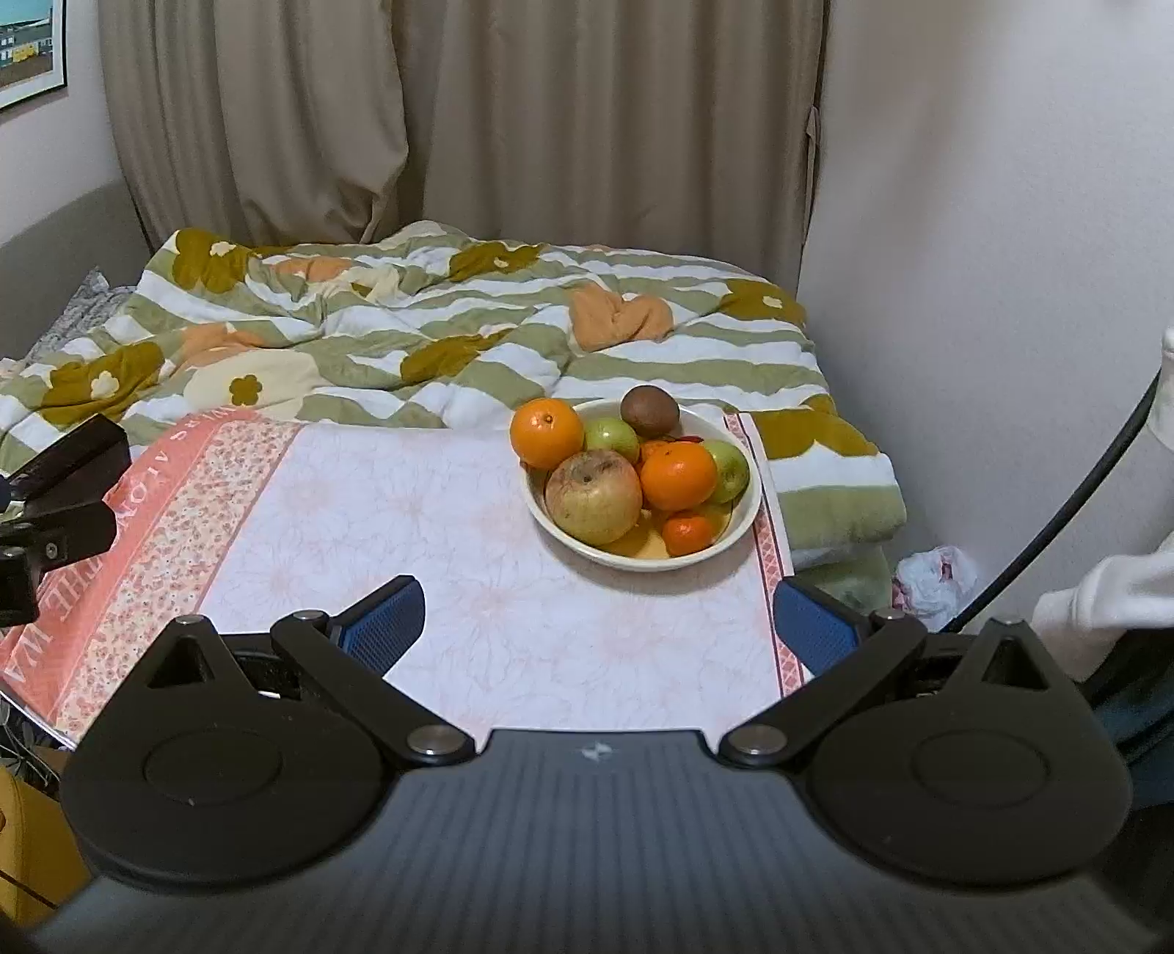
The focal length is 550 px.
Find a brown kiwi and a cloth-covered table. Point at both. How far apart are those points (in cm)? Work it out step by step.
Brown kiwi: pixel (650, 412), depth ≈ 47.7 cm
Cloth-covered table: pixel (412, 529), depth ≈ 43.4 cm
Offset across the image ≈ 22.3 cm
Depth offset = 47.7 - 43.4 = 4.3 cm
Distance = √(offset across the image² + depth offset²) = √(22.3² + 4.3²) = 22.7 cm
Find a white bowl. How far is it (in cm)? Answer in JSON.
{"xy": [733, 533], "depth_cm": 40.1}
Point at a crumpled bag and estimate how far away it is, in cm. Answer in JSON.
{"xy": [936, 577], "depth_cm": 71.8}
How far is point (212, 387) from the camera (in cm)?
82.1
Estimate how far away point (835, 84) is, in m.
1.039
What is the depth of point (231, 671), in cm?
6.5
